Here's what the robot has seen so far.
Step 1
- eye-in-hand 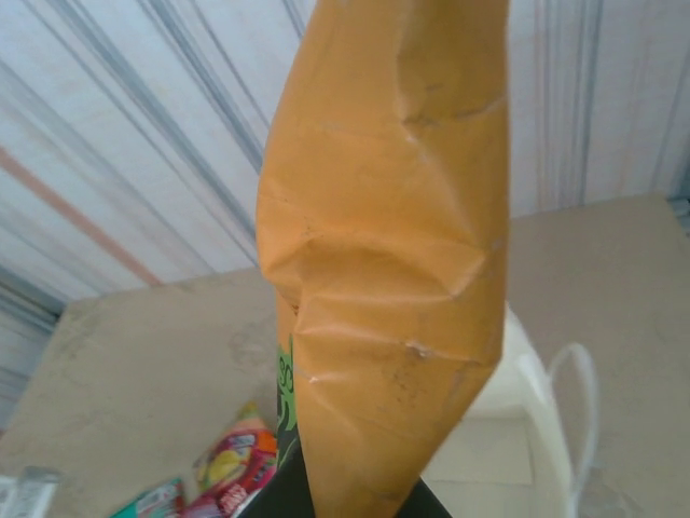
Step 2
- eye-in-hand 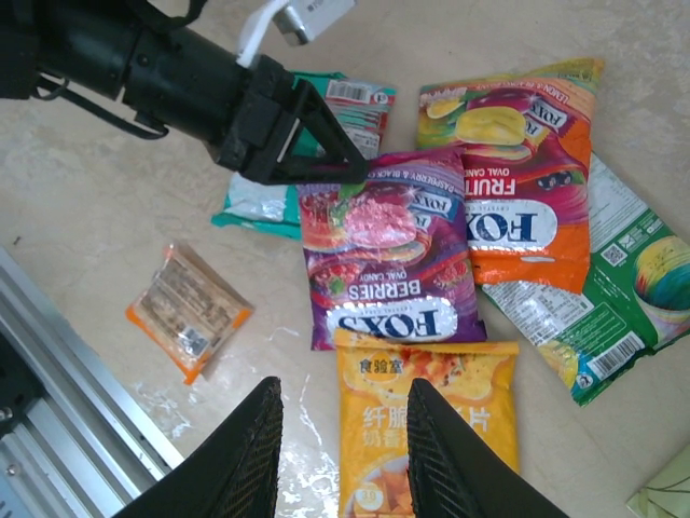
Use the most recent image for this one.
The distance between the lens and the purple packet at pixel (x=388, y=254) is 30.3 cm.
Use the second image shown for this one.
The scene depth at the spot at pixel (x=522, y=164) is 29.5 cm.
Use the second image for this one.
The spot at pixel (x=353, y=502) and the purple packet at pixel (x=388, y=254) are 18.4 cm apart.
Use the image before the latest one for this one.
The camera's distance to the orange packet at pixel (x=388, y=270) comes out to 7.1 cm.
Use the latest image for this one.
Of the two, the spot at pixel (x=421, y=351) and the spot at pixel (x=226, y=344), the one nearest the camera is the spot at pixel (x=421, y=351).
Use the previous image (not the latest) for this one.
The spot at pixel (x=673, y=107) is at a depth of 47.6 cm.
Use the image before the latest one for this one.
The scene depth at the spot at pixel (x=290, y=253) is 8.5 cm.
